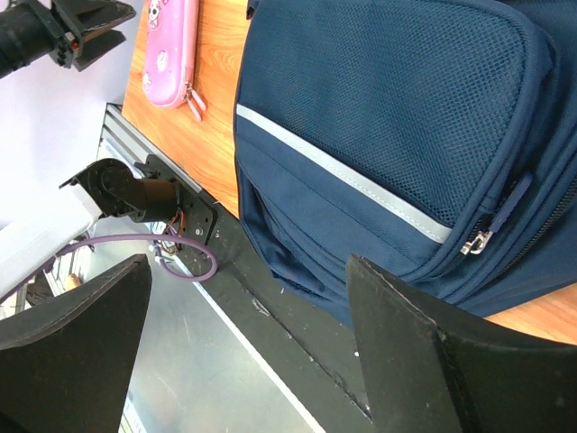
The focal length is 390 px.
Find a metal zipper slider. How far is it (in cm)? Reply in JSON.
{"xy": [475, 245], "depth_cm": 18.9}
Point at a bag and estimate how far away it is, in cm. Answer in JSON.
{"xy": [168, 59], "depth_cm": 52.1}
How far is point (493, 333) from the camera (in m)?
0.07
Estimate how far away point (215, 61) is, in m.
0.51
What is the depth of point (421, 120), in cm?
19.6
